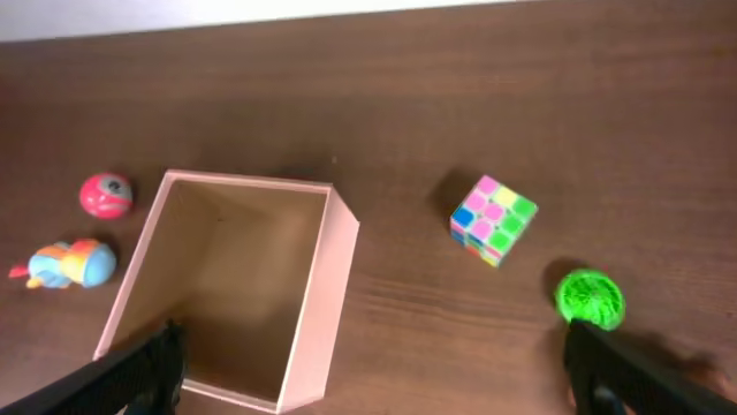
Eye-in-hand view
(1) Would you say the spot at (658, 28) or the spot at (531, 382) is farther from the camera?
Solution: the spot at (658, 28)
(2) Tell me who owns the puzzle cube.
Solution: Can't tell from the photo.
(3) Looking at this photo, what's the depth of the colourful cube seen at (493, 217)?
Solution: ~13.4 in
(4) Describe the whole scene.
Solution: An open, empty-looking box sits on a dark brown wooden surface, with a round red item and a multicoloured toy to its left. To its right are a colourful puzzle cube and a bright green round object. Dark gripper fingers show at the bottom corners, and the one on the right partly hides something reddish.
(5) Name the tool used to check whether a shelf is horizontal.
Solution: A spirit level.
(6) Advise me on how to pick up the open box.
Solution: Grip one of its side walls gently so that it doesn't bend, and keep it level as you lift.
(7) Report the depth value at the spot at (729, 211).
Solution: ~13.7 in
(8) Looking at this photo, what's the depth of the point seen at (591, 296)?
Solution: ~12.8 in
